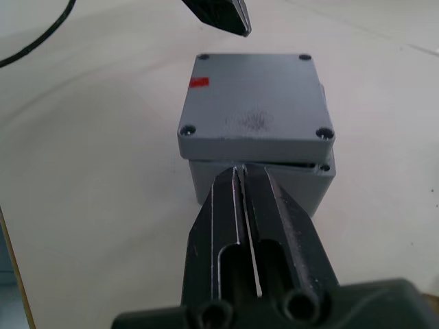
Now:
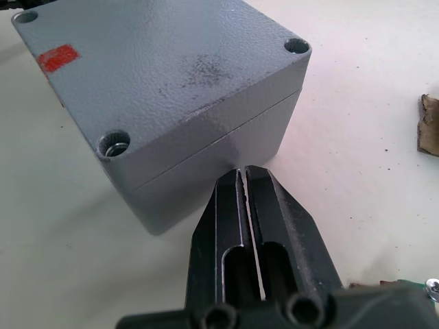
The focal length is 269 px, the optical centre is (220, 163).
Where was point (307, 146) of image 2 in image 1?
[349, 193]
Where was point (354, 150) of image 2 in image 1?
[385, 195]
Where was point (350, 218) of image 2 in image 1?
[390, 248]
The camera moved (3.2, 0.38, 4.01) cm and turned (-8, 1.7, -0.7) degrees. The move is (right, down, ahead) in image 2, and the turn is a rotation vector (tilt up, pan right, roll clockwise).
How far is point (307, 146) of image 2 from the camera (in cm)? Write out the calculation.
Match in image 1: (349, 193)
Lens distortion: small
With the camera's turn undone = (349, 193) rotated by (8, -1.7, 0.7) degrees = (338, 157)
Parallax in x = 338 − 307 = 31 px
Pixels from centre = 338 − 220 = 118 px
Depth = (focal length × move right − pixels from centre × move ahead) / parallax = (269 × 3.2 − 118 × 4.01) / 31 = (860.8 − 473.18) / 31 = 387.62 / 31 = 12.5 cm
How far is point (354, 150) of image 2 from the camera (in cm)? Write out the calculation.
Match in image 1: (385, 195)
Lens distortion: small
With the camera's turn undone = (385, 195) rotated by (8, -1.7, 0.7) degrees = (373, 159)
Parallax in x = 373 − 354 = 19 px
Pixels from centre = 373 − 220 = 153 px
Depth = (focal length × move right − pixels from centre × move ahead) / parallax = (269 × 3.2 − 153 × 4.01) / 19 = (860.8 − 613.53) / 19 = 247.27 / 19 = 13.0 cm
